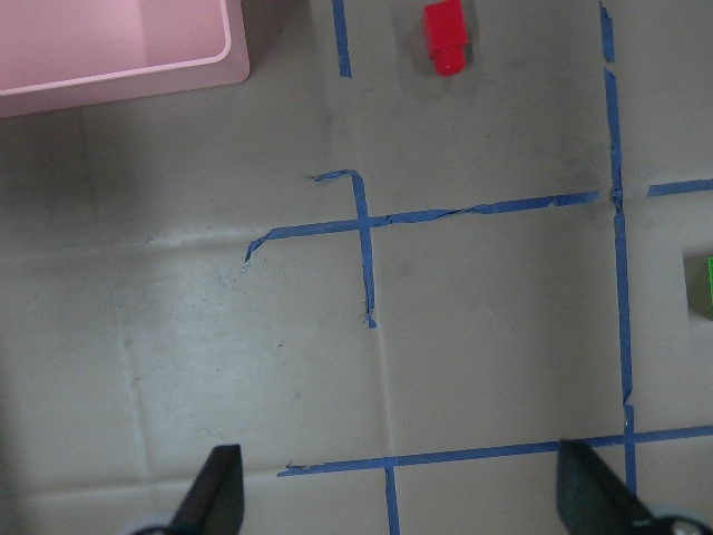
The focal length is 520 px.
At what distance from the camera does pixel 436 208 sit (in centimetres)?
49.0

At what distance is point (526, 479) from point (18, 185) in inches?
22.76

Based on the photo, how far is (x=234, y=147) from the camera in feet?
1.603

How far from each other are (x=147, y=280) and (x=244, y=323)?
103 mm

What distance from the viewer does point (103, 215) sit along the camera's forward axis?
1.641 feet

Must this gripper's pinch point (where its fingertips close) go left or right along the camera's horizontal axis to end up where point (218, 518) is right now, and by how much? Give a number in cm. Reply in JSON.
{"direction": "left", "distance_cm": 4.5}

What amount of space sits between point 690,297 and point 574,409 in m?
0.154

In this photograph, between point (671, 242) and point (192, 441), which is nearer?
point (671, 242)

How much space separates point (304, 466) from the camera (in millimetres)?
526

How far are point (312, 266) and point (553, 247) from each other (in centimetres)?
23.0

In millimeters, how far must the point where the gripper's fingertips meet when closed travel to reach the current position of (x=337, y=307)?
347

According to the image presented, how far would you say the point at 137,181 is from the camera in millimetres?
495

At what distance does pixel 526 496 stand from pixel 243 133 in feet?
1.490

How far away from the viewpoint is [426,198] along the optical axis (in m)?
0.490

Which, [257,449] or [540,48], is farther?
[257,449]

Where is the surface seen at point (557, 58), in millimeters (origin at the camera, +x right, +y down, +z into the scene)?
(181, -190, 471)

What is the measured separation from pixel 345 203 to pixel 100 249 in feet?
0.797

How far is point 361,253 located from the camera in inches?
19.60

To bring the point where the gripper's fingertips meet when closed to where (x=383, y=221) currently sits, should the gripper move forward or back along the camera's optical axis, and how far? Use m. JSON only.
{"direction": "forward", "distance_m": 0.333}

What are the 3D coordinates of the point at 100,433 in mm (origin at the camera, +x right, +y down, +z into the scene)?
(-263, 169, 528)

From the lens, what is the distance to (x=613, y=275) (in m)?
0.493

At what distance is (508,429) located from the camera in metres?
0.515

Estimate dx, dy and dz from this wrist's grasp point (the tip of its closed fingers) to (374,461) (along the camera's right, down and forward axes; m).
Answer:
(0.004, 0.139, 0.363)

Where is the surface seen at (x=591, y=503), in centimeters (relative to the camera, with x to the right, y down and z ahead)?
(5.5, 5.6, 12.3)
